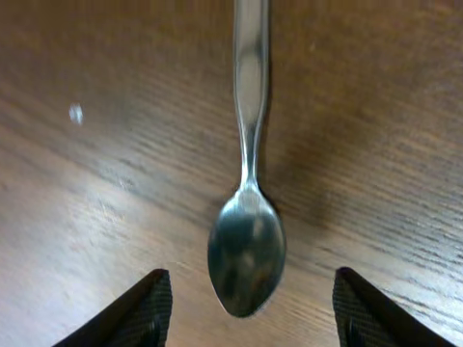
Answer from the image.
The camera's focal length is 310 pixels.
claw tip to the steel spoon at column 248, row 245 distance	0.6 inches
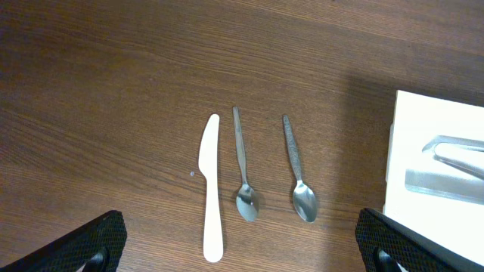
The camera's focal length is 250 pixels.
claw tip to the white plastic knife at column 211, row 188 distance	8.1 inches
